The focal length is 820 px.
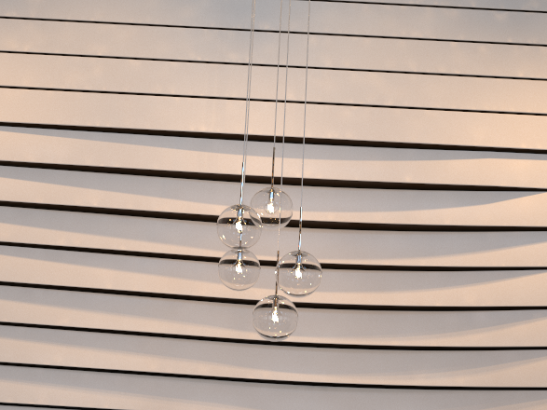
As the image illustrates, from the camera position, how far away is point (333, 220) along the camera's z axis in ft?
12.7

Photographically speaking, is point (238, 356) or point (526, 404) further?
point (238, 356)

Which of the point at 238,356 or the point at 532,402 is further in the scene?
the point at 238,356

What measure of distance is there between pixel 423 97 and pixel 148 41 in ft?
4.38

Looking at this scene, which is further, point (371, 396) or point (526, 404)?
point (371, 396)

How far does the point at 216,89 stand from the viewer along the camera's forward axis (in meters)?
3.89

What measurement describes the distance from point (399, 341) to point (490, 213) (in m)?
0.74

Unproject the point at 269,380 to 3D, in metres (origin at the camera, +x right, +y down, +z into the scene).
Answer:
(-0.02, 0.88, 4.07)

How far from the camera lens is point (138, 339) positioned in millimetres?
3911

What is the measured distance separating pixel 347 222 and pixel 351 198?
0.12 m

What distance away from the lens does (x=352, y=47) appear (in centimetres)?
397

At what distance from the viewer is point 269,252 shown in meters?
3.91

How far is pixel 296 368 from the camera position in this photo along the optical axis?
4.00 metres

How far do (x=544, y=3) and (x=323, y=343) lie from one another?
198 cm

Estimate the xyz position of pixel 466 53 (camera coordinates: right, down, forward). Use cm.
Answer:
(92, -72, 398)

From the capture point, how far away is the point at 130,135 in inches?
152

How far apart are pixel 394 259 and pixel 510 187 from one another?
63cm

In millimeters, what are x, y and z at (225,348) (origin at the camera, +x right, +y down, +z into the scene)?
(-232, 704, 3987)

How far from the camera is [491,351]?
3.83m

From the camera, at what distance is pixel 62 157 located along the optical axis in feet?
12.5

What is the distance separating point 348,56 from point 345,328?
51.5 inches
